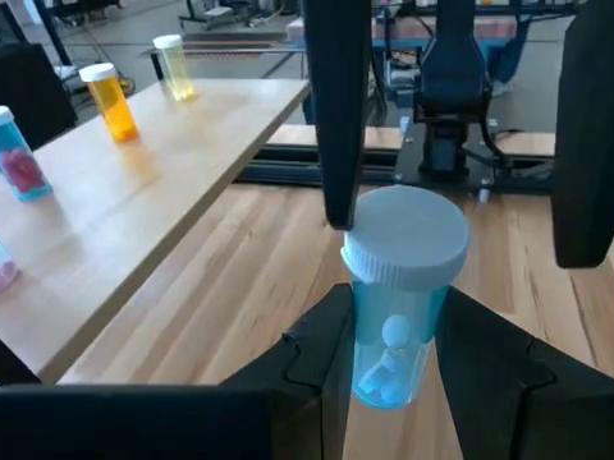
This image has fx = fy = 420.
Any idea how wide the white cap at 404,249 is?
0.024 m

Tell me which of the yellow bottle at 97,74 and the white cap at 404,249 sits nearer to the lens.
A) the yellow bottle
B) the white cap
B

